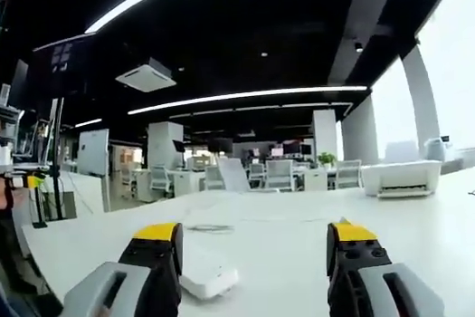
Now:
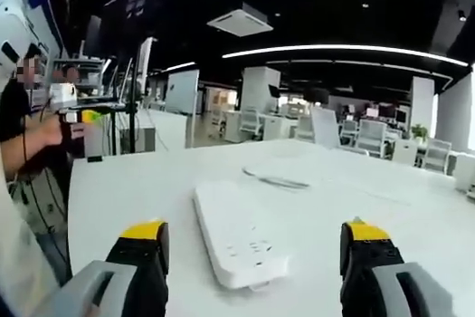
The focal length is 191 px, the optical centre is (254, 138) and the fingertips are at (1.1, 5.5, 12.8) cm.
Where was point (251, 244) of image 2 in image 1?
[207, 266]
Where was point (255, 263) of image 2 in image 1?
[216, 275]
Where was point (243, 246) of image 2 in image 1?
[202, 267]
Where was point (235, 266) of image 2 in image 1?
[203, 280]
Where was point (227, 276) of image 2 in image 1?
[201, 289]
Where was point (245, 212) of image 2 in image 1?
[193, 249]
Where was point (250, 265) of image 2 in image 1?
[213, 278]
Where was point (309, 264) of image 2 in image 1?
[253, 274]
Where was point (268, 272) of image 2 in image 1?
[226, 281]
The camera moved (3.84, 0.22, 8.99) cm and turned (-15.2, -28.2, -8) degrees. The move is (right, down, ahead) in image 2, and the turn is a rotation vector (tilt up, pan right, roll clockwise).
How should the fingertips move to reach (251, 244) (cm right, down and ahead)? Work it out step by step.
In image 1: (207, 266)
Lens distortion: too large to triangulate
Estimated depth ≈ 17.4 cm
Right of the camera ≈ -0.3 cm
Down from the camera ≈ 10.8 cm
From the fingertips = (right, down, depth) − fingertips = (-0.3, 10.8, 17.4) − (1.1, 5.5, 12.8) = (-1.4, 5.3, 4.6) cm
Would closing now pinch that exact spot? no
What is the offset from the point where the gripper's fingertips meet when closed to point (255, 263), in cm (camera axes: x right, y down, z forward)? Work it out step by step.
In image 1: (216, 275)
Lens distortion: too large to triangulate
Estimated depth ≈ 14.7 cm
Right of the camera ≈ 0.1 cm
Down from the camera ≈ 11.3 cm
From the fingertips = (right, down, depth) − fingertips = (0.1, 11.3, 14.7) − (1.1, 5.5, 12.8) = (-1.0, 5.8, 1.9) cm
Would closing now pinch that exact spot? no
